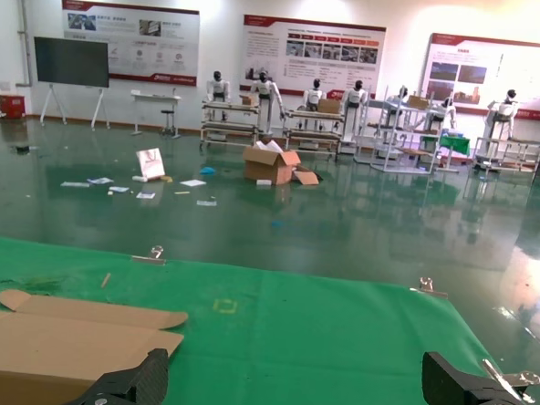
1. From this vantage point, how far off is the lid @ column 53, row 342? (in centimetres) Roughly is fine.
47
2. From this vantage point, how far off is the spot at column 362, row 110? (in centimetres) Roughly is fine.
701
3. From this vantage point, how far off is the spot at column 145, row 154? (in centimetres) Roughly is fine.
397
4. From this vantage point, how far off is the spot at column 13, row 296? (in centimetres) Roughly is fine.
58
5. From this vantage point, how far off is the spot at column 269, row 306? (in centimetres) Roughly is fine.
65
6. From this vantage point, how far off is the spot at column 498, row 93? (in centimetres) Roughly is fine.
673
